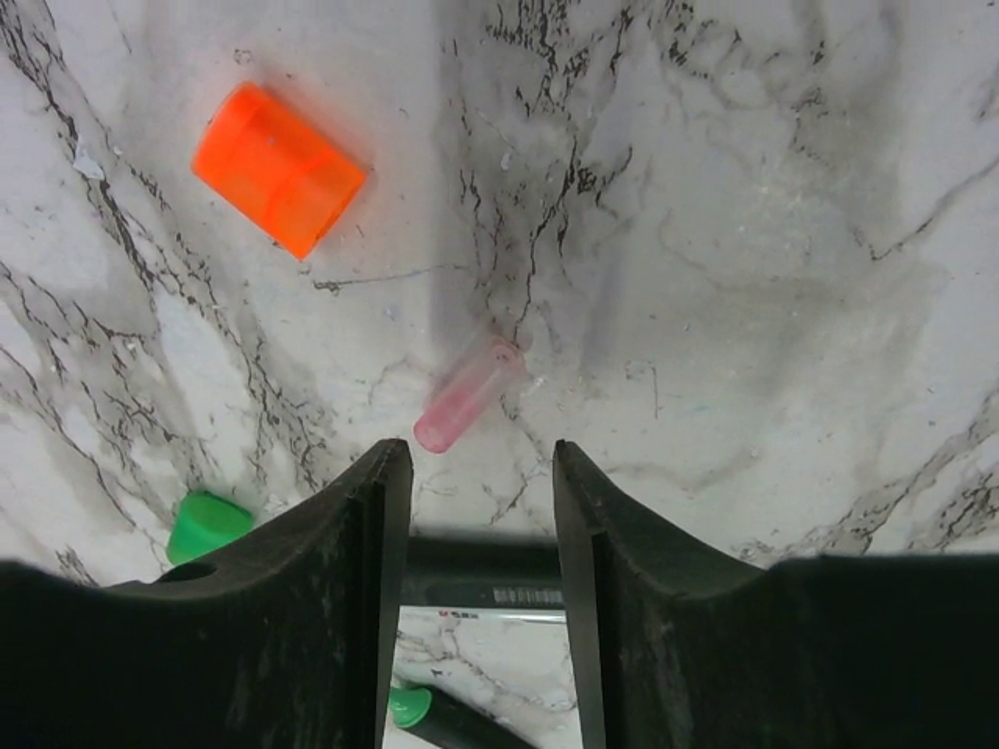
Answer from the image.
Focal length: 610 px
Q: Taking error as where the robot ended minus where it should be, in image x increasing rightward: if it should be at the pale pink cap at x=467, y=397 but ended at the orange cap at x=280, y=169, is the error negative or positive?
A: negative
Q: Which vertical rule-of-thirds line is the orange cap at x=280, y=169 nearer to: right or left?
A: left
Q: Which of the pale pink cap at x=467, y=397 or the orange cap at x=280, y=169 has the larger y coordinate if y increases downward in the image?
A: the pale pink cap
